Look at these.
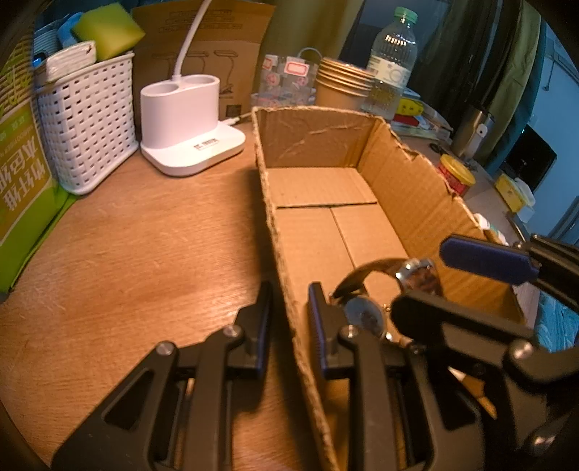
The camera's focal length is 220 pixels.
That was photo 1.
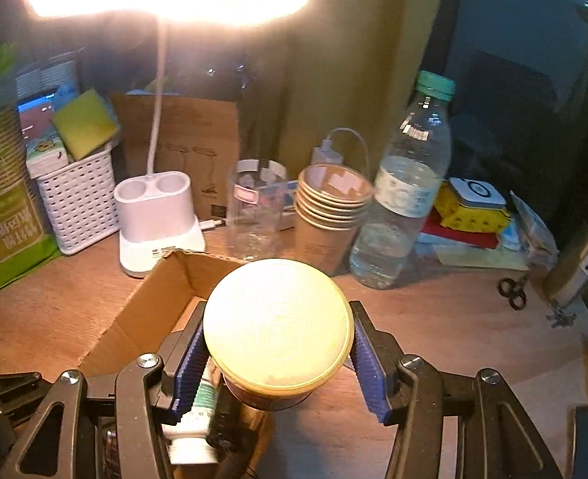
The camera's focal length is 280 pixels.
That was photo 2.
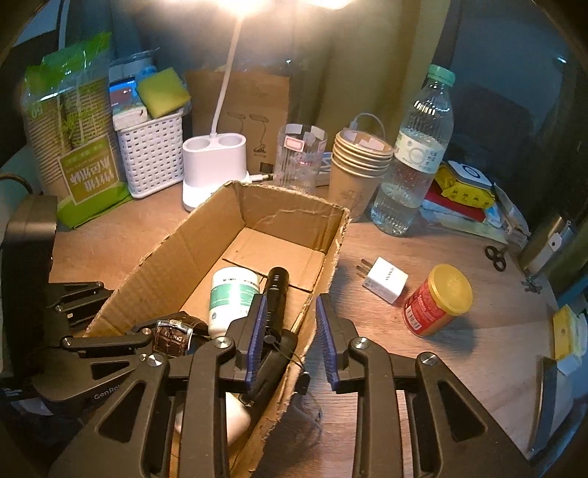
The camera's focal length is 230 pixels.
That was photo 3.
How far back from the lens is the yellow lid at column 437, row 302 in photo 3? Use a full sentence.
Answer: The yellow lid at column 437, row 302 in photo 3 sits 164 millimeters from the camera.
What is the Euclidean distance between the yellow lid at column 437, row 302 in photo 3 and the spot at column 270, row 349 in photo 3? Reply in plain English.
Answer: Straight-line distance, the yellow lid at column 437, row 302 in photo 3 to the spot at column 270, row 349 in photo 3: 146 millimeters.
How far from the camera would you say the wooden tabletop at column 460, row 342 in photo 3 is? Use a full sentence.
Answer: The depth of the wooden tabletop at column 460, row 342 in photo 3 is 189 millimeters.
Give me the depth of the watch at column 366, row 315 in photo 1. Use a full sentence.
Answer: The camera depth at the watch at column 366, row 315 in photo 1 is 121 millimeters.
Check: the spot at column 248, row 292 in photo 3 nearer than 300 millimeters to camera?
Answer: yes
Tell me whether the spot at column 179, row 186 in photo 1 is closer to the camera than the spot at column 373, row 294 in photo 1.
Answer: no
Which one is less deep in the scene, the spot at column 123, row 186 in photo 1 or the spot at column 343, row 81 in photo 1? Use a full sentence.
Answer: Depth-wise, of the spot at column 123, row 186 in photo 1 and the spot at column 343, row 81 in photo 1, the nearer is the spot at column 123, row 186 in photo 1.
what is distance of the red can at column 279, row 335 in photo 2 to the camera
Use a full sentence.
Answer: Seen from the camera, the red can at column 279, row 335 in photo 2 lies at a depth of 94 millimeters.
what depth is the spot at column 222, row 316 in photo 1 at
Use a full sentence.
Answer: The distance from the camera to the spot at column 222, row 316 in photo 1 is 118 millimeters.
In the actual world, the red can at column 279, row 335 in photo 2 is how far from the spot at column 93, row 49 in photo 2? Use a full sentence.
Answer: Measured point to point, the red can at column 279, row 335 in photo 2 and the spot at column 93, row 49 in photo 2 are 492 millimeters apart.
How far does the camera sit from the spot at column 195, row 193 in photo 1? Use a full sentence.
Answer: The depth of the spot at column 195, row 193 in photo 1 is 174 millimeters.
